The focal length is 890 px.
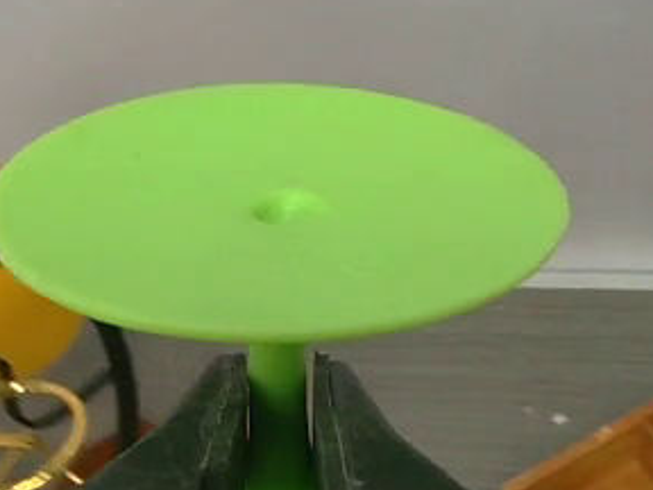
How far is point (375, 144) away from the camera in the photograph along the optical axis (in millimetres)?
127

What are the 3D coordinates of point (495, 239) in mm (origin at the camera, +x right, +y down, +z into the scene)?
(19, -1, 104)

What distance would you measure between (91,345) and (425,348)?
25.7cm

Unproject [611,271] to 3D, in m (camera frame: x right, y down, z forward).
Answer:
(0.199, 0.019, 0.631)

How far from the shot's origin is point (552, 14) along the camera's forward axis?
1.652 ft

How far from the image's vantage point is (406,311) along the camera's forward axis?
9.0 cm

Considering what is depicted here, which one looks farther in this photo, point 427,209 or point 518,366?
point 518,366

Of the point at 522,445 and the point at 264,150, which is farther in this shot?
the point at 522,445

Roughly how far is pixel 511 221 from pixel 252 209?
3.1 cm

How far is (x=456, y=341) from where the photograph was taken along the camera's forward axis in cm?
61.4

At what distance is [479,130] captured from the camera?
131 millimetres

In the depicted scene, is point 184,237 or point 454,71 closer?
point 184,237

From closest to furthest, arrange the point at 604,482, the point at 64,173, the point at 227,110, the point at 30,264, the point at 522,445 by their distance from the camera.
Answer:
1. the point at 30,264
2. the point at 64,173
3. the point at 227,110
4. the point at 604,482
5. the point at 522,445

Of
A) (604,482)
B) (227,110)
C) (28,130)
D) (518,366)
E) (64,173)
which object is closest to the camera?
(64,173)

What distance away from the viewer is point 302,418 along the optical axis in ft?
0.403

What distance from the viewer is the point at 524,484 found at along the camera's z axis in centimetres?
48.2

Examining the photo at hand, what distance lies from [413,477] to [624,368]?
1.693 ft

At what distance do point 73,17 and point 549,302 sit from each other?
37.2cm

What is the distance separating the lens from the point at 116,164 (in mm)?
119

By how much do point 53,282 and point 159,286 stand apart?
0.011 m

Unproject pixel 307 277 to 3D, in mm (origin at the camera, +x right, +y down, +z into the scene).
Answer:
(-2, 4, 96)

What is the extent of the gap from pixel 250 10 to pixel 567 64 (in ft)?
0.625

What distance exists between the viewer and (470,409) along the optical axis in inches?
22.66
